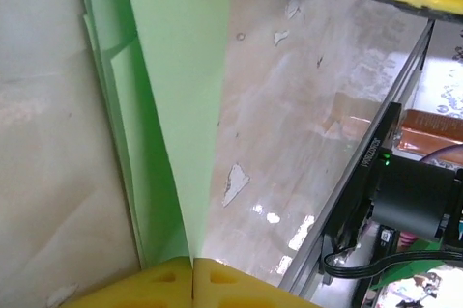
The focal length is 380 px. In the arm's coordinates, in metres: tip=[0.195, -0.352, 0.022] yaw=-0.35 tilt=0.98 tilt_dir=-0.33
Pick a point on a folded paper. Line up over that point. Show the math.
Folded paper: pixel (172, 50)
Going straight down, the gripper lands at: (169, 266)
Error right in the picture ≈ -0.004 m
Error up in the picture ≈ 0.056 m
Picture right, in the arm's axes = (cos(yaw), sin(yaw)) = (cos(-0.35), sin(-0.35)) = (0.939, -0.343)
Picture up, in the arm's axes = (-sin(yaw), cos(yaw)) = (0.343, 0.939)
Move = error right · picture right + error up · picture up = -0.004 · (0.939, -0.343) + 0.056 · (0.343, 0.939) = (0.015, 0.054) m
Goal = tip + move = (0.195, -0.352) + (0.015, 0.054) = (0.210, -0.298) m
Length of the move = √(0.015² + 0.054²) = 0.056 m
Lined up already (within 0.02 m)? 0.056 ≥ 0.02, so no
